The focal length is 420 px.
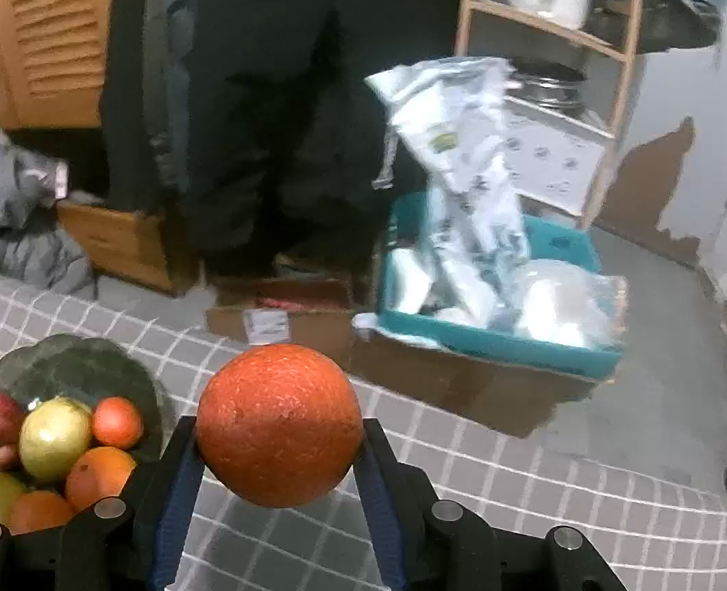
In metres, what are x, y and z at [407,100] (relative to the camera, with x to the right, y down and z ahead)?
(0.057, -0.218, 0.441)

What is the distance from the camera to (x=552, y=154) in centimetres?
63.8

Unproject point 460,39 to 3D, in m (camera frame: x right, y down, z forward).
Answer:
(0.177, -0.410, 0.585)

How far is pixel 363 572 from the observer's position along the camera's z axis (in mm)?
271

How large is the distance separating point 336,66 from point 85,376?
0.47m

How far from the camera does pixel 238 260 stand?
84.1 centimetres

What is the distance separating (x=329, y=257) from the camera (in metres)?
0.91

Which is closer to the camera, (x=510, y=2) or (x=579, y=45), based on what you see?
(x=510, y=2)

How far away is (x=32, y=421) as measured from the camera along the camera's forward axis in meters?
0.25

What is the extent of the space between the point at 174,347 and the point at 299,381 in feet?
1.08

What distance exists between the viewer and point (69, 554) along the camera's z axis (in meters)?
0.05

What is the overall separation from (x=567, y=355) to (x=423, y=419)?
0.842 feet

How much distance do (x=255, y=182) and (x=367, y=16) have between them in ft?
0.91

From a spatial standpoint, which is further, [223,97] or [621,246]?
[621,246]

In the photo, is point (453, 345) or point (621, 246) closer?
point (453, 345)

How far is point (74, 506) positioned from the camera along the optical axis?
22.7cm

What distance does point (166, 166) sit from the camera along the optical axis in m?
0.57

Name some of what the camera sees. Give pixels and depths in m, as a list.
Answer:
- yellow-green apple (55,438): 0.251 m
- dark scalloped plate (128,365): 0.337 m
- orange (279,424): 0.090 m
